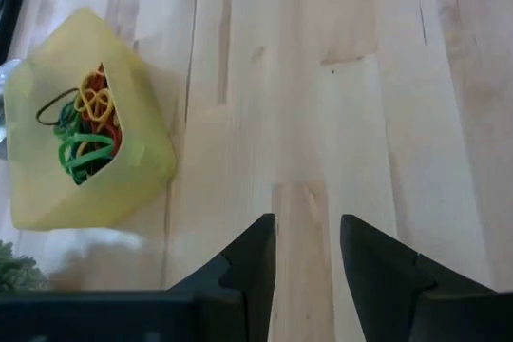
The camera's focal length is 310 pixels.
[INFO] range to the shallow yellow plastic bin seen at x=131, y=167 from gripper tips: 175 mm
